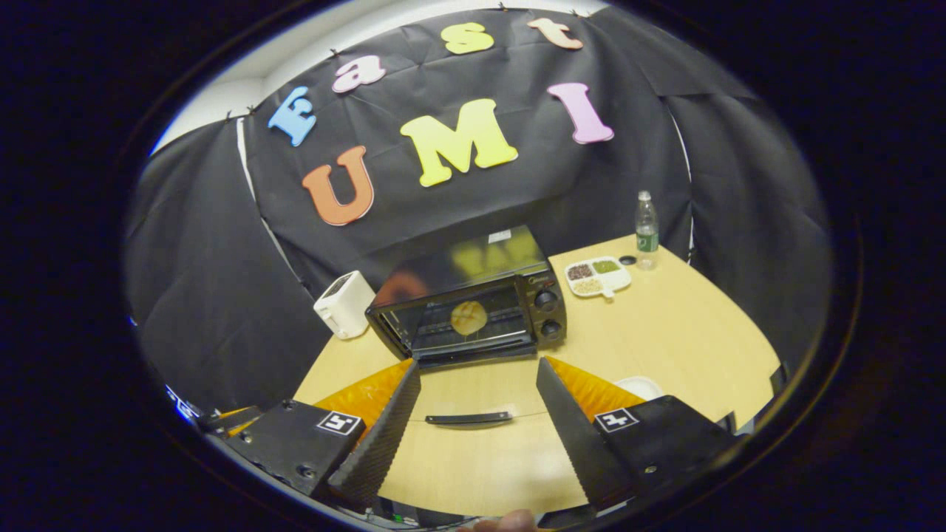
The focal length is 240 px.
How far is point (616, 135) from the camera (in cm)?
62.7
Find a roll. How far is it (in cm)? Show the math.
Position in the image: (469, 318)
Opposite edges: (451, 326), (484, 309)
Apparent span = sqrt((484 - 451)^2 + (326 - 309)^2) = 37 px
True span ≈ 8.3 cm
Depth = focal length * true span / apparent span = 240 * 8.3 / 37 = 53.8 cm
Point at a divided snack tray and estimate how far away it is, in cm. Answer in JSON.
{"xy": [597, 277], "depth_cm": 53.4}
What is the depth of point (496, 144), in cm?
70.8
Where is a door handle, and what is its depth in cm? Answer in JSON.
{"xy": [469, 418], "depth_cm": 31.9}
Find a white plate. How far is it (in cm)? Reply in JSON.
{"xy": [639, 386], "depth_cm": 26.9}
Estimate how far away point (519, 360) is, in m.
0.42
